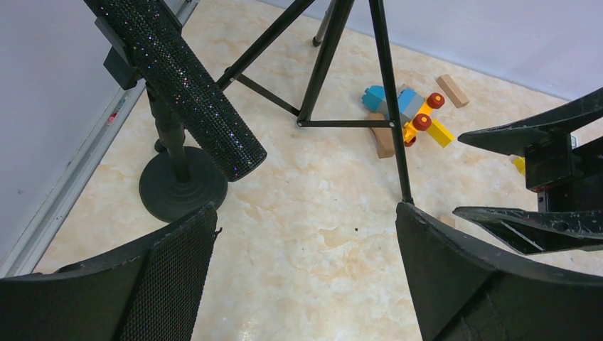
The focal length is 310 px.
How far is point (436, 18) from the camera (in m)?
0.63
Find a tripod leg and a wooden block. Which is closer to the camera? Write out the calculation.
Tripod leg: at (402, 175), depth ~ 41.7 cm
Wooden block: at (446, 83), depth ~ 61.9 cm
Depths: 41.7 < 61.9
Closer to the camera: tripod leg
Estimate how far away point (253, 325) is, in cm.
35.0
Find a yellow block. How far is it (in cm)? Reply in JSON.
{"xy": [438, 131], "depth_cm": 54.0}
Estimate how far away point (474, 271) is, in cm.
7.9
